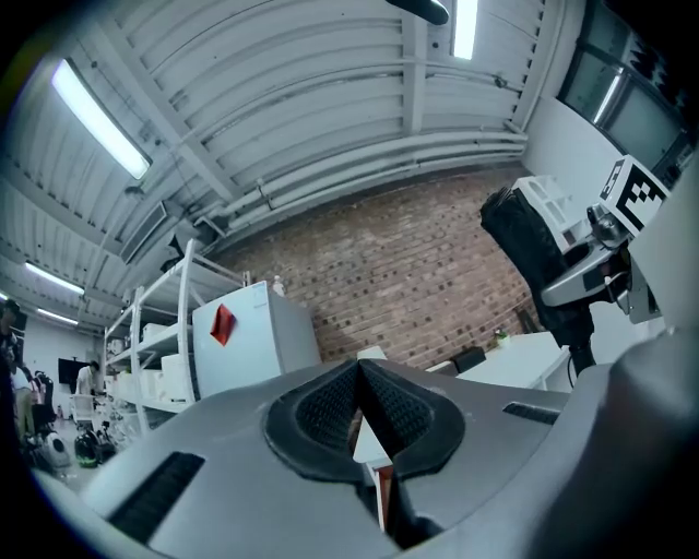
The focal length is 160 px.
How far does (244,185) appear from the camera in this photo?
1.379 meters

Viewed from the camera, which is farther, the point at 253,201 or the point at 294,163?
the point at 294,163

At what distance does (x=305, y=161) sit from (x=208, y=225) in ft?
3.861

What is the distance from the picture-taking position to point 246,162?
1.189 meters

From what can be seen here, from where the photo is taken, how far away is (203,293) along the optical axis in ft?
3.527

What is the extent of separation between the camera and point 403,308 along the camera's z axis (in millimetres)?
1125

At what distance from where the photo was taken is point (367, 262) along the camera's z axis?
1.277 metres

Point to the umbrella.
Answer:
[535, 257]

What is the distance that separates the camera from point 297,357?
72.8cm

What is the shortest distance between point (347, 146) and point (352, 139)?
0.289ft

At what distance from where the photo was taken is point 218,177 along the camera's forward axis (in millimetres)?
1063

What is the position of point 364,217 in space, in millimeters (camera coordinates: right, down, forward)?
(97, -546, 1424)

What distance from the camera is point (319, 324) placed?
116.8cm

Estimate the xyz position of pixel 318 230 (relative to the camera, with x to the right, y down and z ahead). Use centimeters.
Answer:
(-31.7, -43.4, 144.6)

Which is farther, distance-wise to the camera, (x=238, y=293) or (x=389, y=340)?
(x=389, y=340)

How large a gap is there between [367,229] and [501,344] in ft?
4.361

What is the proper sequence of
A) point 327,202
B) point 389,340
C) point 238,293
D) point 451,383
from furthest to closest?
1. point 327,202
2. point 389,340
3. point 238,293
4. point 451,383

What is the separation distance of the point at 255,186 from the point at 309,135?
0.749m
